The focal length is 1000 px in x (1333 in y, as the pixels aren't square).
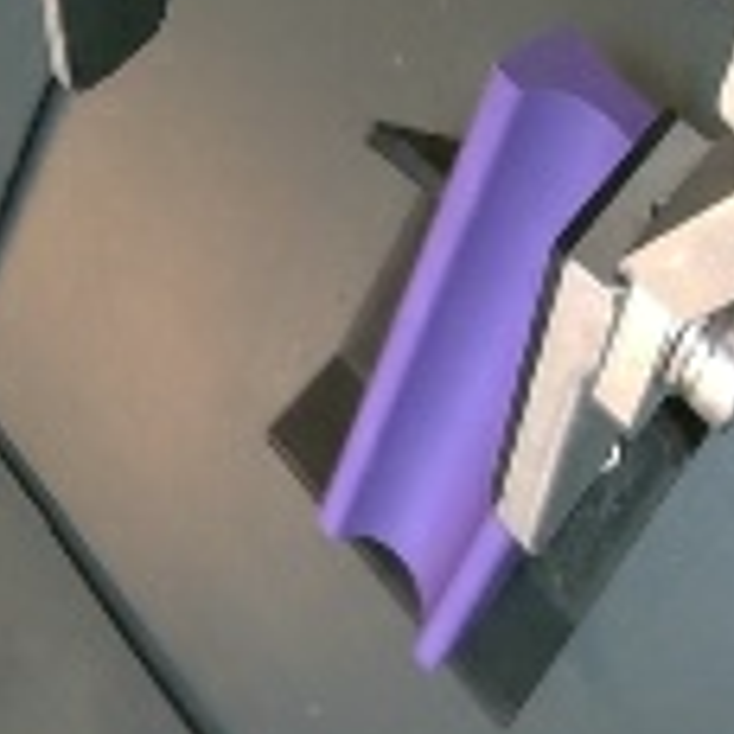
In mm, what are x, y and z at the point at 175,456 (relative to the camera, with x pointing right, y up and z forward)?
(-87, -30, 443)

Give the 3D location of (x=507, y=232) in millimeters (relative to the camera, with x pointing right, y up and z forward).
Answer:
(38, 27, 282)

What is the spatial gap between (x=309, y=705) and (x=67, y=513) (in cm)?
14.1

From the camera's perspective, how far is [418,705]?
404 mm

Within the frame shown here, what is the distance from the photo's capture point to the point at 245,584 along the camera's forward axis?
433mm

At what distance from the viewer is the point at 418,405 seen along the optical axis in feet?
1.055

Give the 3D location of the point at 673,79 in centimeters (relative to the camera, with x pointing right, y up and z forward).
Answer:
(10.2, 7.2, 35.0)

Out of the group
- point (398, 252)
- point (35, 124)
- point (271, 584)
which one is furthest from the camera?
point (35, 124)

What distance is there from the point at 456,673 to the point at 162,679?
16.3 centimetres

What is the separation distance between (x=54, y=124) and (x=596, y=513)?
276 mm

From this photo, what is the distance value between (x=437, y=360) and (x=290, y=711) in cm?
17.3

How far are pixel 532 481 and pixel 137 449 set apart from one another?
1.123 feet

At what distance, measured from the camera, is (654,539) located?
36.2 centimetres

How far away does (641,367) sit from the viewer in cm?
11.8

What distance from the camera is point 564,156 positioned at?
0.269m

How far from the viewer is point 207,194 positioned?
0.427 metres

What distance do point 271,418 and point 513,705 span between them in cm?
13.6

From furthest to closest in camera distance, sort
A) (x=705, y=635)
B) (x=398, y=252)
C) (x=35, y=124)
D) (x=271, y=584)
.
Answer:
1. (x=35, y=124)
2. (x=271, y=584)
3. (x=398, y=252)
4. (x=705, y=635)

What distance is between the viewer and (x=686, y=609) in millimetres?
360

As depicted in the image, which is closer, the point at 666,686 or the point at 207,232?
the point at 666,686

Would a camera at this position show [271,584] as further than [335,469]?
Yes

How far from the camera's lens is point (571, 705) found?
14.89 inches
